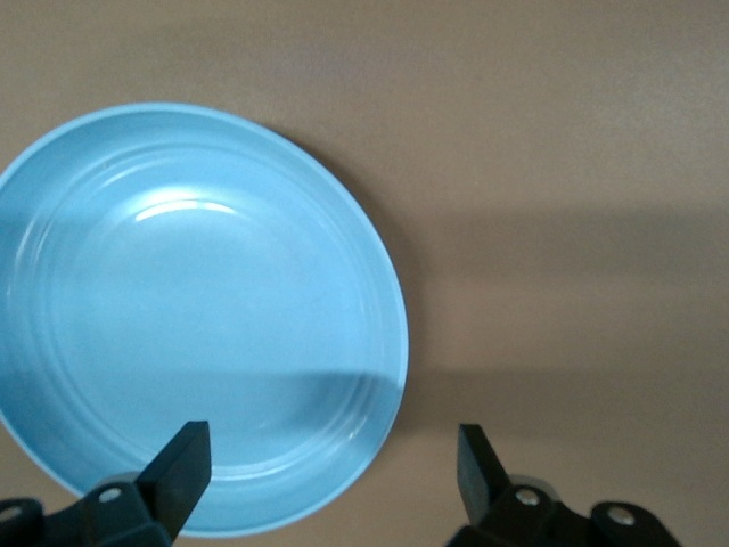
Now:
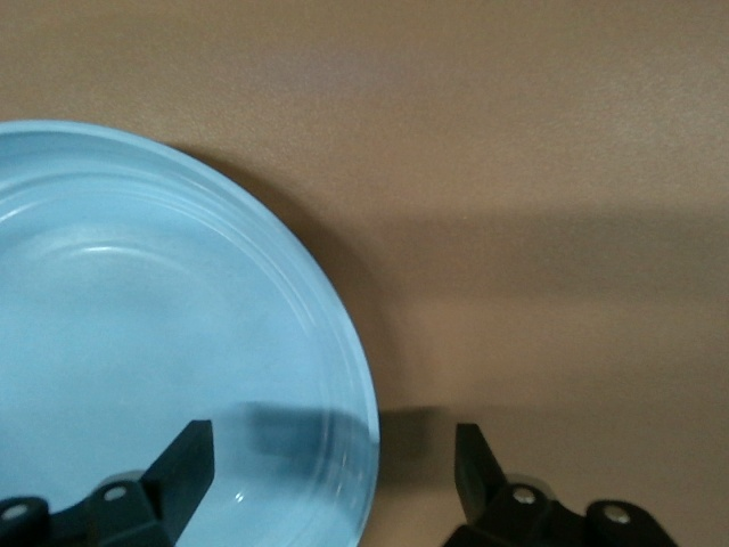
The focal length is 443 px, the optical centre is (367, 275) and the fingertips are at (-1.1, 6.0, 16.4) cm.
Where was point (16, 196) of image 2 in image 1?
[126, 162]
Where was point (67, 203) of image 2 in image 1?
[165, 167]
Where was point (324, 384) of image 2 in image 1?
[369, 345]
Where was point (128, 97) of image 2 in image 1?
[212, 83]
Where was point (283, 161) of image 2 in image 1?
[333, 136]
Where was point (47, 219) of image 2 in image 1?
[150, 179]
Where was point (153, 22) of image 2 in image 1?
[234, 24]
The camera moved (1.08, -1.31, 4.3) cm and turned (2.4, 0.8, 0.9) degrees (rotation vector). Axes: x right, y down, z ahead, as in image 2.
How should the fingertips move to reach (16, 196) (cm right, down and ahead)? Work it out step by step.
Same point in image 1: (126, 162)
Lens distortion: small
With the camera's turn undone = (126, 162) rotated by (-2.4, -0.8, -0.9) degrees = (119, 185)
Parallax in x = 119 - 16 = 103 px
Pixels from centre = 119 - 367 = -248 px
Depth = (focal length · move right - pixels from centre · move ahead) / parallax = (443 · 1.08 - (-248) · 4.3) / 103 = (478.44 - (-1066.4)) / 103 = 1544.84 / 103 = 15.0 cm
Right of the camera ≈ -12.1 cm
Down from the camera ≈ -2.7 cm
Offset = (right, down, depth) - fingertips = (-12.1, -2.7, 15.0) - (-1.1, 6.0, 16.4) = (-11.0, -8.7, -1.4) cm
Between the fingers? no
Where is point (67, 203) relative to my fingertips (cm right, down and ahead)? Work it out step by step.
Same point in image 1: (165, 167)
Lens distortion: small
With the camera's turn undone = (165, 167) rotated by (-2.4, -0.8, -0.9) degrees = (158, 189)
Parallax in x = 158 - 67 = 91 px
Pixels from centre = 158 - 367 = -209 px
Depth = (focal length · move right - pixels from centre · move ahead) / parallax = (443 · 1.08 - (-209) · 4.3) / 91 = (478.44 - (-898.7)) / 91 = 1377.14 / 91 = 15.1 cm
Right of the camera = (x - centre x) · depth / focal length = (67 - 367) · 15.1 / 443 = -10.2 cm
Down from the camera = (y - centre y) · depth / focal length = (203 - 275) · 15.1 / 443 = -2.5 cm
Offset = (right, down, depth) - fingertips = (-10.2, -2.5, 15.1) - (-1.1, 6.0, 16.4) = (-9.1, -8.5, -1.3) cm
Between the fingers? no
